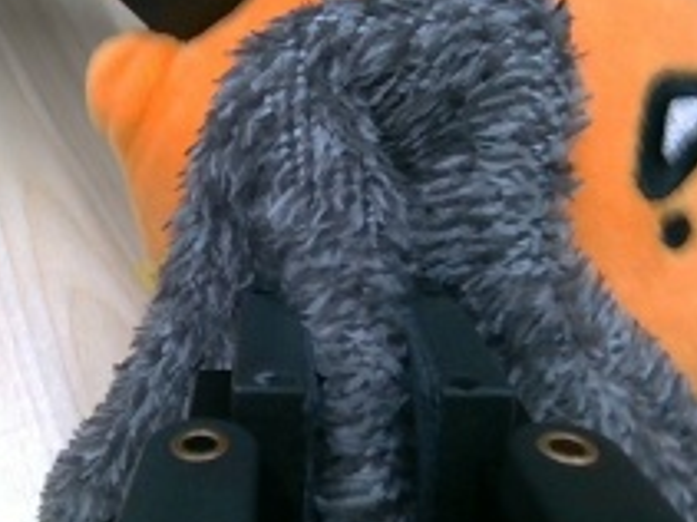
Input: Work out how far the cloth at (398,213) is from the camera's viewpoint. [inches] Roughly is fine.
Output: Roughly 4 inches.
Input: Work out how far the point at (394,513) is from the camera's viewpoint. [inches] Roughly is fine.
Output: Roughly 3 inches.
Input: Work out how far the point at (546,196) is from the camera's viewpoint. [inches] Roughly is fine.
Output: Roughly 4 inches.
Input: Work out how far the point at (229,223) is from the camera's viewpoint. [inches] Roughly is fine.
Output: Roughly 4 inches.
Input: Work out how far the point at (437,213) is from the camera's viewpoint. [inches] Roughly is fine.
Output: Roughly 4 inches.
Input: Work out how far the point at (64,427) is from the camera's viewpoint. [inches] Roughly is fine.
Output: Roughly 6 inches.
